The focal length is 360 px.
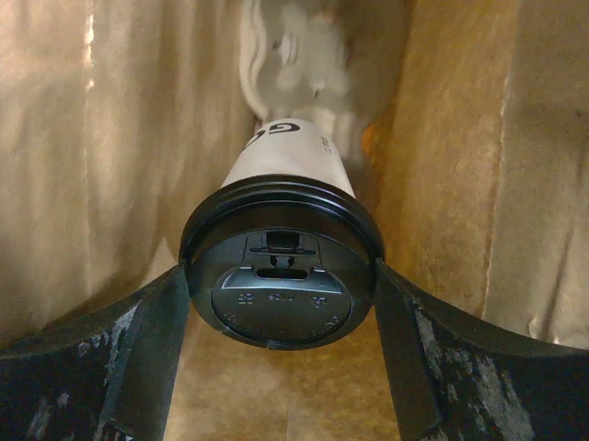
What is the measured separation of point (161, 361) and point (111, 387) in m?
0.029

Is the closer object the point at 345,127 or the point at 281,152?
the point at 281,152

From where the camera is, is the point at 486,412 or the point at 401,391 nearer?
the point at 486,412

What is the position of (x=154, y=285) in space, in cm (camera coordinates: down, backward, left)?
(2.0, -11.6, 4.6)

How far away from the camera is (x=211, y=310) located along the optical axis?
145 millimetres

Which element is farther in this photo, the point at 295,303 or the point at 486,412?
the point at 295,303

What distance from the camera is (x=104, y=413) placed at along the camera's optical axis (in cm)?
7.8

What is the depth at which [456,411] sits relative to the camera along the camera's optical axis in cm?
7.1

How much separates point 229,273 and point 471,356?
0.292 ft

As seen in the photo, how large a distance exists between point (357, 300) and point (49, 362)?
0.102m

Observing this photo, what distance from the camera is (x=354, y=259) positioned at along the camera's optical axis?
129 millimetres

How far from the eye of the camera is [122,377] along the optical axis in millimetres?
87

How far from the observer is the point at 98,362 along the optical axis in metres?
0.076

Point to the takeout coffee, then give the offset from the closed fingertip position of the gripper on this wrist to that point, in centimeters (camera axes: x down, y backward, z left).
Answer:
(287,156), offset (-4.9, -1.4, -0.2)

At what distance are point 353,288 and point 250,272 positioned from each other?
0.039 meters

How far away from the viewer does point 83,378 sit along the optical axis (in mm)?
71

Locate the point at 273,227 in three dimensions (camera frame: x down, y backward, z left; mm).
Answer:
(2, -123, 8)

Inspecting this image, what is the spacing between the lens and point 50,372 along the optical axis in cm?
6.2

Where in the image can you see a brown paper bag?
(84,138)
